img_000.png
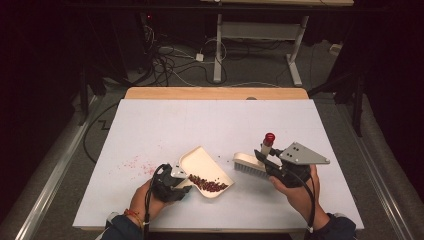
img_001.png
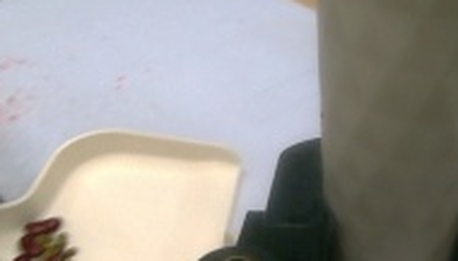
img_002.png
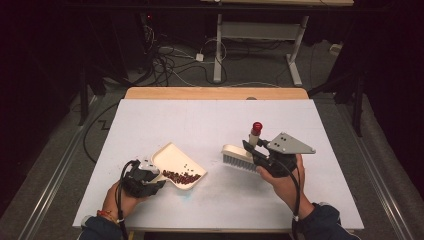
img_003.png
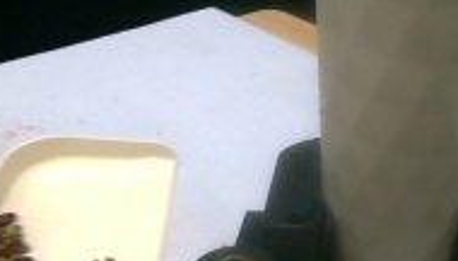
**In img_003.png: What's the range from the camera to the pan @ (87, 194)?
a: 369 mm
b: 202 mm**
a: 369 mm

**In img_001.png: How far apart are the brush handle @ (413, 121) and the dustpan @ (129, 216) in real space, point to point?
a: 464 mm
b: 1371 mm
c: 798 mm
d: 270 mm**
d: 270 mm

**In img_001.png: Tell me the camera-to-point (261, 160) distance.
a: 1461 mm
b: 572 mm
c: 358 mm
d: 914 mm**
c: 358 mm

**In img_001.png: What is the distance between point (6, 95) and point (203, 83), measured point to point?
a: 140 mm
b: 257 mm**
a: 140 mm

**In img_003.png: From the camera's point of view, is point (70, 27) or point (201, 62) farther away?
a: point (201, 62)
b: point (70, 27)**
b: point (70, 27)

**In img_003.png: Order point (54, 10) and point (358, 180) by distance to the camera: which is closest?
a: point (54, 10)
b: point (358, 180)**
b: point (358, 180)

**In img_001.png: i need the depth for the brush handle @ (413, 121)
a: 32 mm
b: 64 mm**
b: 64 mm

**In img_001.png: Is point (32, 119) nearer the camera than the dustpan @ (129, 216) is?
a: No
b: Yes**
a: No

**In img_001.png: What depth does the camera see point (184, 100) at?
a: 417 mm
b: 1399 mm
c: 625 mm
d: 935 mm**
a: 417 mm

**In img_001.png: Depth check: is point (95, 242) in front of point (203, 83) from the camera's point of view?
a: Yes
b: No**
a: Yes

